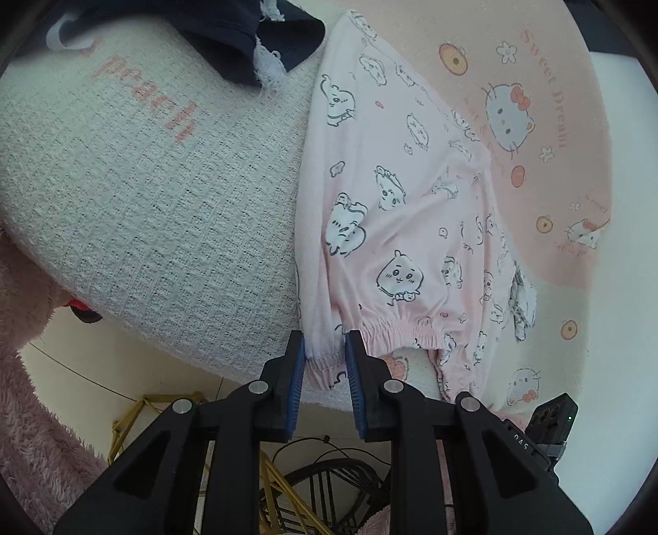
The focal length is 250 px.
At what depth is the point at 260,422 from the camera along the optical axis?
2.53 inches

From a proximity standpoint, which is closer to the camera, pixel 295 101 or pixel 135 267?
pixel 135 267

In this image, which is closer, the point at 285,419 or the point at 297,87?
the point at 285,419

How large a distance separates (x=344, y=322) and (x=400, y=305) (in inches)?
2.23

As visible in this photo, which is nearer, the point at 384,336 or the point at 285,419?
the point at 285,419

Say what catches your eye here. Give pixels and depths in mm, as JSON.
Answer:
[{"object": "pink pajama pants", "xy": [403, 214], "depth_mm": 187}, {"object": "patterned blanket", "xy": [144, 197], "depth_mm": 99}]

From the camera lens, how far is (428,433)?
0.053m

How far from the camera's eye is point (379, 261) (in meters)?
0.172

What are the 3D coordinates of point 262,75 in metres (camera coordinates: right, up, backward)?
(-0.039, 0.125, -0.121)

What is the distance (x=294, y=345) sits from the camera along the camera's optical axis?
0.106m

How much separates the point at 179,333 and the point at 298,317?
6.6 centimetres

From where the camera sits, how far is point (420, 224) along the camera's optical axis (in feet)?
0.674

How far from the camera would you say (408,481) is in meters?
0.039

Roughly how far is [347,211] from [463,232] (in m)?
0.180

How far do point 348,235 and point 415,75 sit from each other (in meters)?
0.267

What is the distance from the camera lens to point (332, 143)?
0.150m

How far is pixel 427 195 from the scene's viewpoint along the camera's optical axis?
0.219 metres

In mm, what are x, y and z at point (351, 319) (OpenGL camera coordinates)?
(16, -27, -149)
